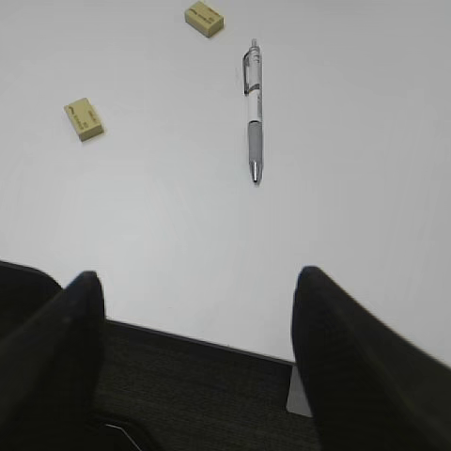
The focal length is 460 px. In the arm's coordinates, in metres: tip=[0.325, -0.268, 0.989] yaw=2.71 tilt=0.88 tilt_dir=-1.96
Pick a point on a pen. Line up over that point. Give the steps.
Pen: pixel (254, 113)
Going straight down, the gripper lands at: (216, 415)
Gap right in the image ≈ 0.040 m
Gap up in the image ≈ 0.211 m
Image right, in the arm's axes = (cos(yaw), sin(yaw)) = (cos(2.71), sin(2.71)) = (-0.908, 0.418)
Image up, in the arm's axes = (-sin(yaw), cos(yaw)) = (-0.418, -0.908)
Move = gap right × image right + gap up × image up = 0.040 × (-0.908, 0.418) + 0.211 × (-0.418, -0.908) = (-0.125, -0.175) m
Target = tip + move = (0.325, -0.268) + (-0.125, -0.175) = (0.200, -0.443) m
Length of the move = √((-0.125)² + (-0.175)²) = 0.215 m
Already lined up (within 0.02 m)? 0.215 ≥ 0.02, so no
